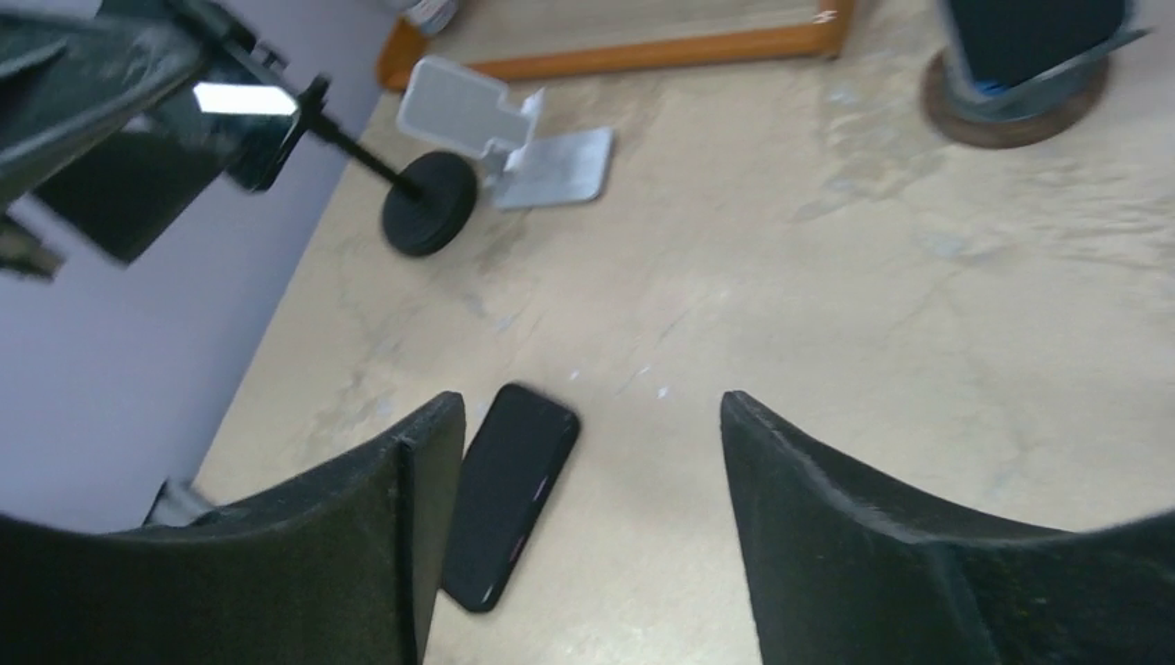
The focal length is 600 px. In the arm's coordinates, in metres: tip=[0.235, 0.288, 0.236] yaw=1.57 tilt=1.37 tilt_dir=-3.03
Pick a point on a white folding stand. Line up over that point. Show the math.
White folding stand: at (545, 172)
Going straight down, the gripper lands at: (802, 525)
Gap right in the image ≈ -0.164 m
Gap up in the image ≈ 0.299 m
Image right, in the arm's axes = (cos(yaw), sin(yaw)) = (cos(1.57), sin(1.57)) = (0.001, 1.000)
Image up, in the arm's axes = (-sin(yaw), cos(yaw)) = (-1.000, 0.001)
Move = gap right × image right + gap up × image up = -0.164 × (0.001, 1.000) + 0.299 × (-1.000, 0.001) = (-0.299, -0.164) m
New position = tip + move = (0.235, 0.288) + (-0.299, -0.164) = (-0.064, 0.124) m
Distance to move = √((-0.299)² + (-0.164)²) = 0.341 m
Lined up already (within 0.02 m)? 0.341 ≥ 0.02, so no
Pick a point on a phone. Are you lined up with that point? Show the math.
Phone: at (524, 439)
Going straight down, the gripper lands at: (802, 525)
Gap right in the image ≈ -0.177 m
Gap up in the image ≈ 0.070 m
Image right, in the arm's axes = (cos(yaw), sin(yaw)) = (cos(1.57), sin(1.57)) = (0.001, 1.000)
Image up, in the arm's axes = (-sin(yaw), cos(yaw)) = (-1.000, 0.001)
Move = gap right × image right + gap up × image up = -0.177 × (0.001, 1.000) + 0.070 × (-1.000, 0.001) = (-0.070, -0.177) m
New position = tip + move = (0.235, 0.288) + (-0.070, -0.177) = (0.165, 0.111) m
Distance to move = √((-0.070)² + (-0.177)²) = 0.190 m
Lined up (within 0.02 m)? 0.190 ≥ 0.02, so no
